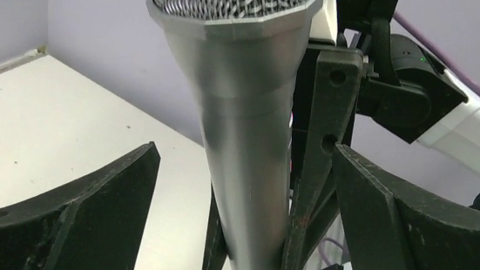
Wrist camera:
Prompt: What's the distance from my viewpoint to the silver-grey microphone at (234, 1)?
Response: The silver-grey microphone at (234, 1) lies at roughly 97 millimetres from the camera.

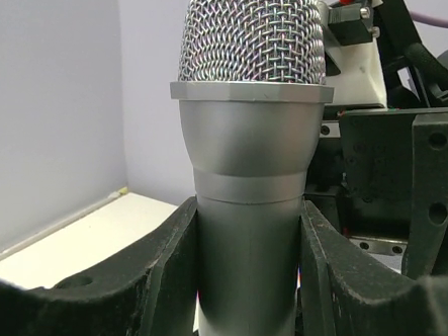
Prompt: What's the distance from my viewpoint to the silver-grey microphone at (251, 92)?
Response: The silver-grey microphone at (251, 92) lies at roughly 106 millimetres from the camera.

